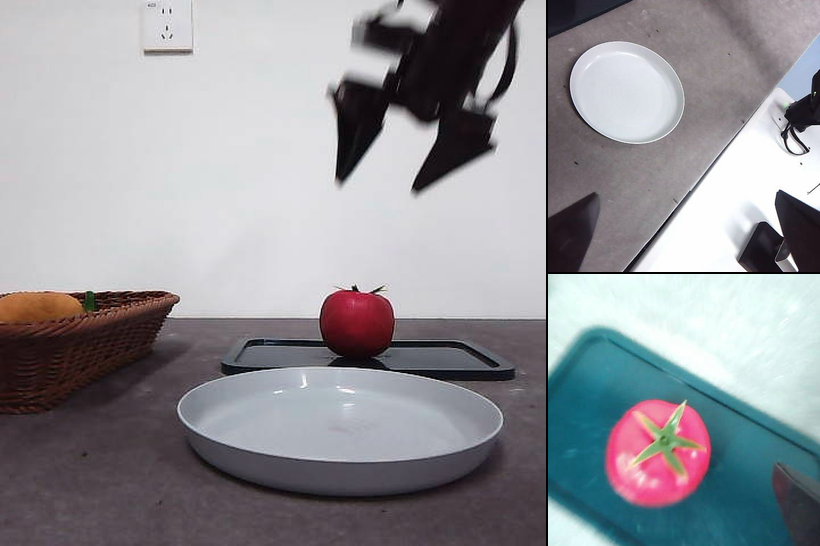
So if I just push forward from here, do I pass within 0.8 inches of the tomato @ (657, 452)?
No
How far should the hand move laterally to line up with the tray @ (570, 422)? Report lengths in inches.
3.0 inches to the left
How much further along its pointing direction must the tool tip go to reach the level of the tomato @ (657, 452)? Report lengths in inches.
About 3.5 inches
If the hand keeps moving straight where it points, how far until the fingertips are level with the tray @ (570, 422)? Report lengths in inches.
About 6.6 inches
